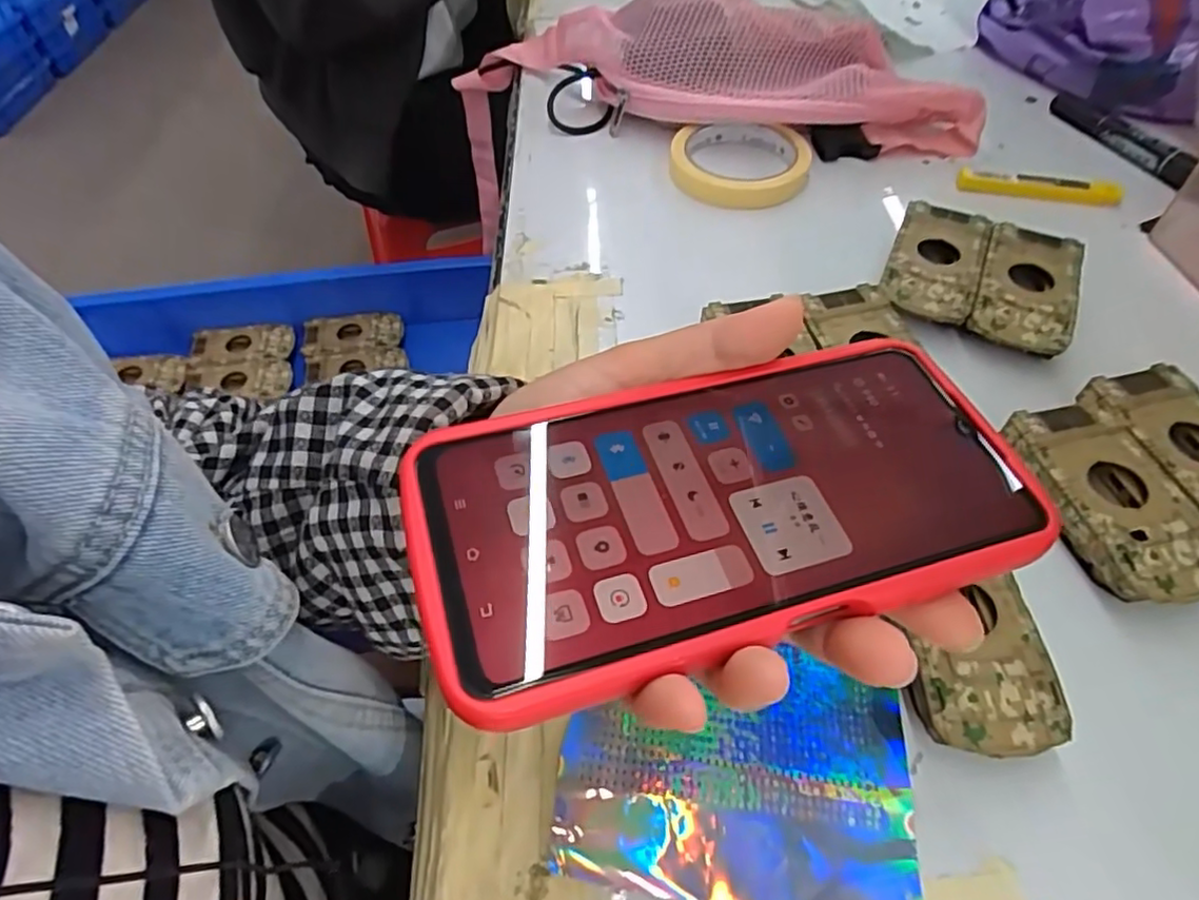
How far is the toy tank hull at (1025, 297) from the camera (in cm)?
38.3
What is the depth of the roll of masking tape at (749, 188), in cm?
48.0
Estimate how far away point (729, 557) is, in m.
0.179
